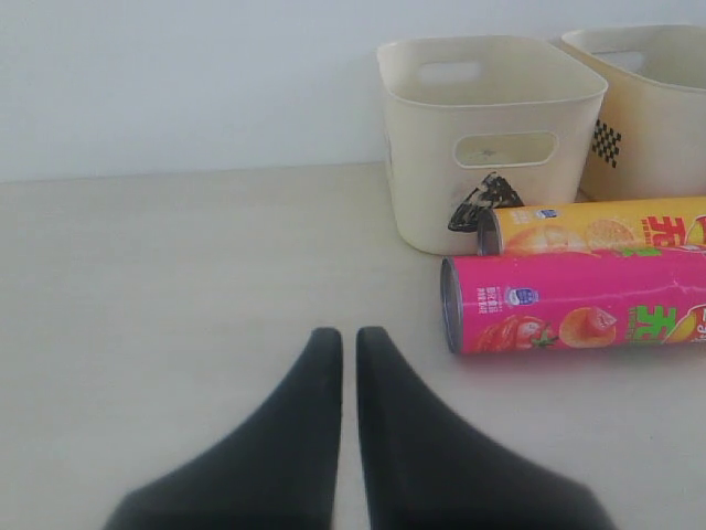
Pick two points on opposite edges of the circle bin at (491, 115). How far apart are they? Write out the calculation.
True size ≈ 16.1 cm
Edge pixels: (389, 151), (591, 134)
Size in the image = √((591 − 389)² + (151 − 134)²) = 203 px
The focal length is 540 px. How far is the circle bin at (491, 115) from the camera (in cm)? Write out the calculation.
Distance = focal length × true size ÷ size in the image = 540 × 16.1 ÷ 203 = 42.8 cm
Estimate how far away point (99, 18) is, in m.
0.581
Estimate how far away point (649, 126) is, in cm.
43.3
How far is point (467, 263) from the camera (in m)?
0.361
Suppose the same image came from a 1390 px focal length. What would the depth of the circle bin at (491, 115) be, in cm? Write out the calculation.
Distance = focal length × true size ÷ size in the image = 1390 × 16.1 ÷ 203 = 110.2 cm
